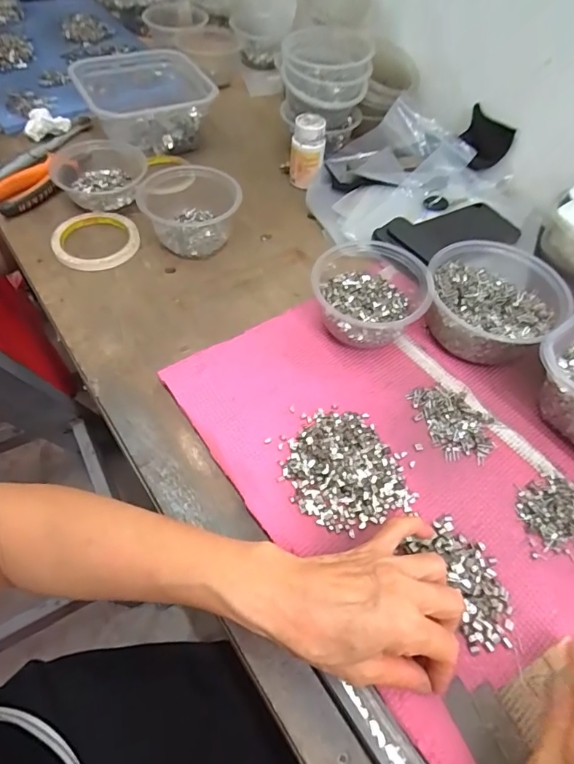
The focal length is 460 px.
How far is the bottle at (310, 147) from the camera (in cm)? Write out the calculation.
Edge pixels: (311, 113), (302, 190)
True size: about 10.4 cm
Size in pixels = sqrt((311 - 302)^2 + (190 - 113)^2) = 78 px
Distance from the camera = focal length * true size / size in pixels = 460 * 10.4 / 78 = 61.3 cm
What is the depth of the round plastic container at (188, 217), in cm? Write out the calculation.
Edge pixels: (135, 201), (241, 201)
True size: about 12.9 cm
Size in pixels = 241 - 135 = 106 px
Distance from the camera = focal length * true size / size in pixels = 460 * 12.9 / 106 = 56.0 cm
